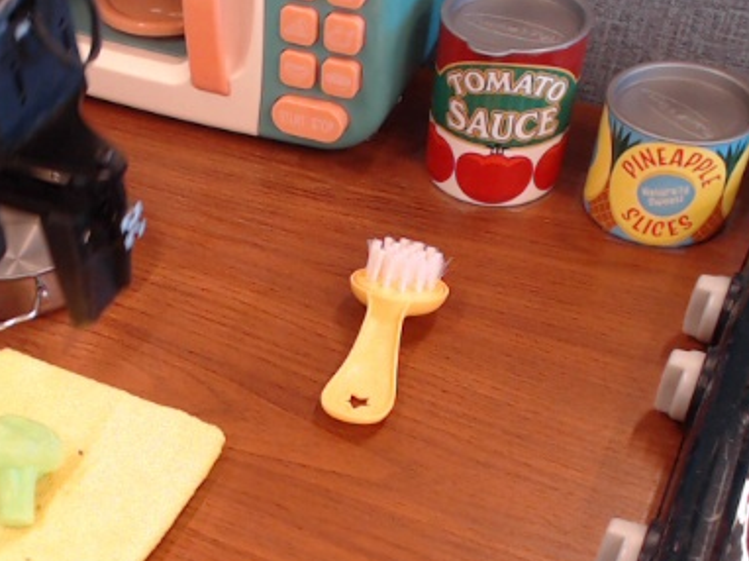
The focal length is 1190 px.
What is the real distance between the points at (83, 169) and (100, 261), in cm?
4.8
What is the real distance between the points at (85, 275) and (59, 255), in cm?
1.0
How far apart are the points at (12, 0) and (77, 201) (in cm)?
6.1
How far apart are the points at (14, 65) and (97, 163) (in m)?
0.038
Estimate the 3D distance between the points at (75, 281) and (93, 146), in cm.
4.5
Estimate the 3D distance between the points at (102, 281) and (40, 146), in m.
0.054
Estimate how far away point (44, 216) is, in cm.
37.2
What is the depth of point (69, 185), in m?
0.369
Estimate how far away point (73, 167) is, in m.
0.356
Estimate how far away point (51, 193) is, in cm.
38.0
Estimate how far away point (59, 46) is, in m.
0.371
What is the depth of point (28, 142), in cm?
36.9
